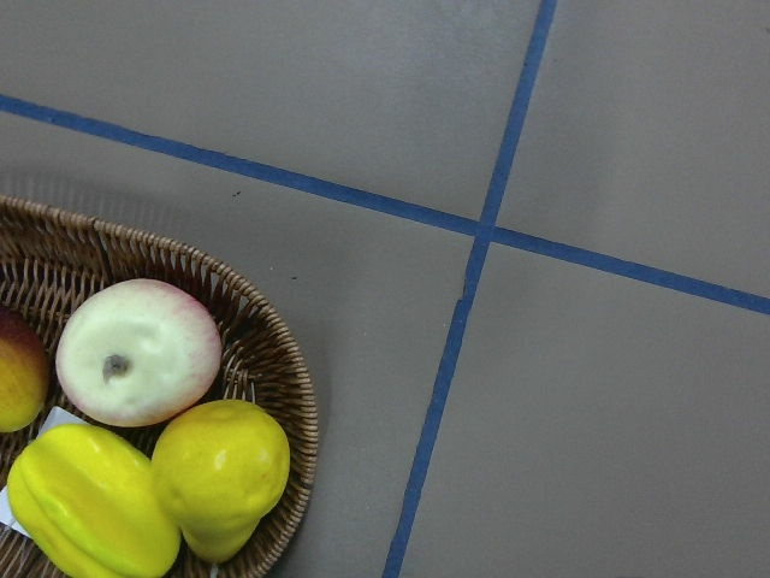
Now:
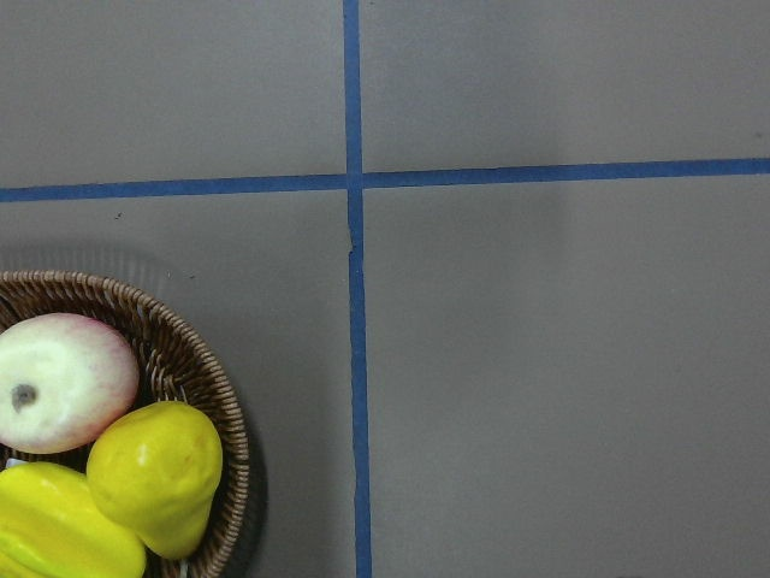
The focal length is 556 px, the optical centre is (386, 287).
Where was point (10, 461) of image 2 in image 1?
[57, 410]
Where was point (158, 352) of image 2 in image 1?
[241, 344]
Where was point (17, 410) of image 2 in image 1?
[105, 379]
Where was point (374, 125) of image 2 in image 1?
[521, 182]
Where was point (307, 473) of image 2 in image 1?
[351, 505]
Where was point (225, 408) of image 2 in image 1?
[304, 428]
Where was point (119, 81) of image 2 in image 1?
[277, 56]
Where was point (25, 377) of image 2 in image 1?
[124, 349]
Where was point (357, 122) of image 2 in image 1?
[505, 174]
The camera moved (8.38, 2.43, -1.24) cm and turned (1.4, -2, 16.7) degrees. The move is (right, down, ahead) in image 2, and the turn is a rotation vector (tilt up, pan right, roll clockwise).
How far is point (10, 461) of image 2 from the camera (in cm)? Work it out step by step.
Match in image 1: (57, 410)
Lens distortion: small
With the camera's turn undone = (57, 410) rotated by (-1.4, 2, -16.7) degrees = (130, 508)
Parallax in x = 130 - 10 = 120 px
Pixels from centre = 130 - 386 = -256 px
Depth = (focal length × move right - pixels from centre × move ahead) / parallax = (556 × 8.38 - (-256) × (-1.24)) / 120 = (4659.28 - 317.44) / 120 = 4341.84 / 120 = 36.2 cm
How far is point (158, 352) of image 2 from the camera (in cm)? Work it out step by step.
Match in image 1: (241, 344)
Lens distortion: small
With the camera's turn undone = (241, 344) rotated by (-1.4, 2, -16.7) degrees = (285, 393)
Parallax in x = 285 - 158 = 127 px
Pixels from centre = 285 - 386 = -101 px
Depth = (focal length × move right - pixels from centre × move ahead) / parallax = (556 × 8.38 - (-101) × (-1.24)) / 127 = (4659.28 - 125.24) / 127 = 4534.04 / 127 = 35.7 cm
